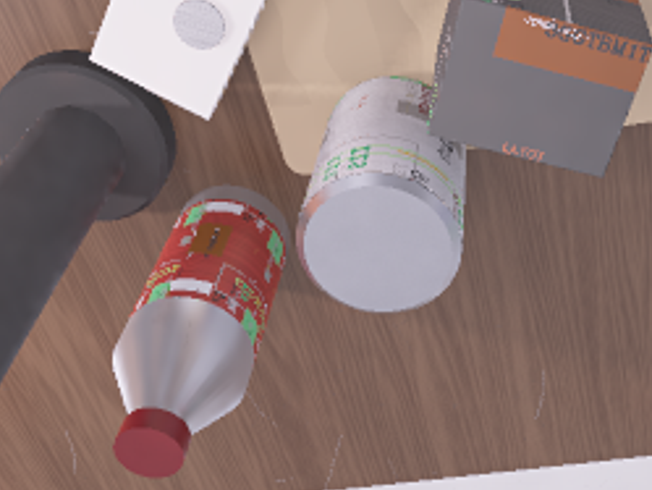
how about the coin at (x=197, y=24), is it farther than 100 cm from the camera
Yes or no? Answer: No.
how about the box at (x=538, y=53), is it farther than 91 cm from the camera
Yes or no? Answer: No.
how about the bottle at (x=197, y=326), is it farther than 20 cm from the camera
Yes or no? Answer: Yes.
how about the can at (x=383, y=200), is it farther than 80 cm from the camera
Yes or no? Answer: No.
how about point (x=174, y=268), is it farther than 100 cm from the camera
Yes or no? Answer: No.
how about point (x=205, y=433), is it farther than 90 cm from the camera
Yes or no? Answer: No.
